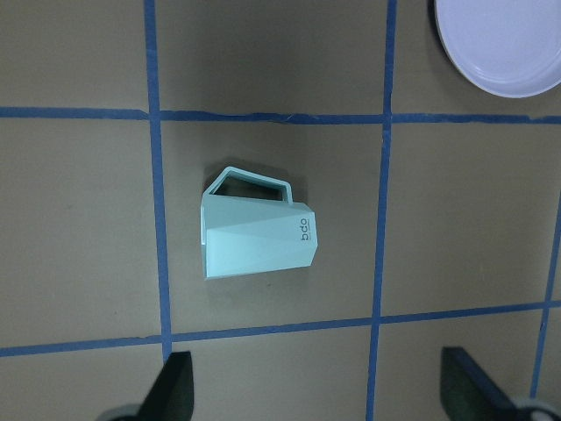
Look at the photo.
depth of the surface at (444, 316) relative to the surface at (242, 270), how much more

Around 142 millimetres deeper.

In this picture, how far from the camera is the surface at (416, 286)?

Looks like 494 millimetres.

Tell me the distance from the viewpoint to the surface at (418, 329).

Around 508 millimetres.

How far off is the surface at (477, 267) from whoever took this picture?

Its depth is about 506 millimetres.

